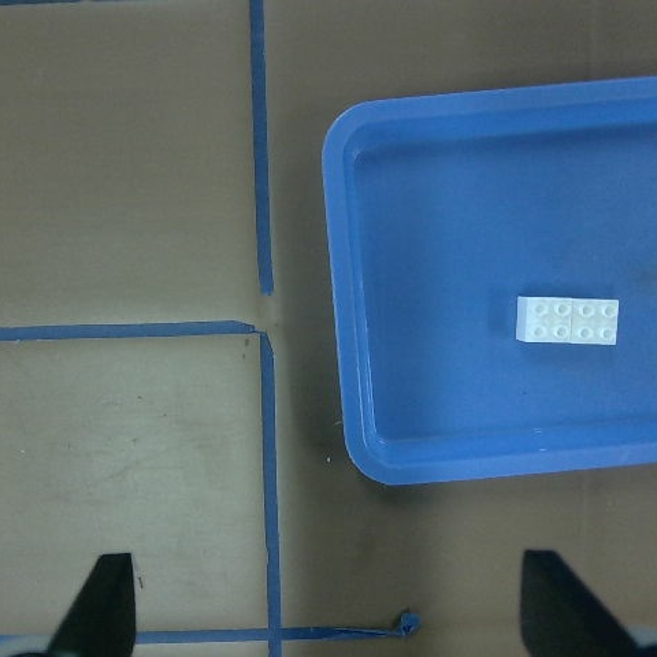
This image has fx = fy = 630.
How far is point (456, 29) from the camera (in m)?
0.453
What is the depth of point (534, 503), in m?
0.484
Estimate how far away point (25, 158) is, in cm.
46.4
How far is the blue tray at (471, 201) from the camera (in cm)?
43.4
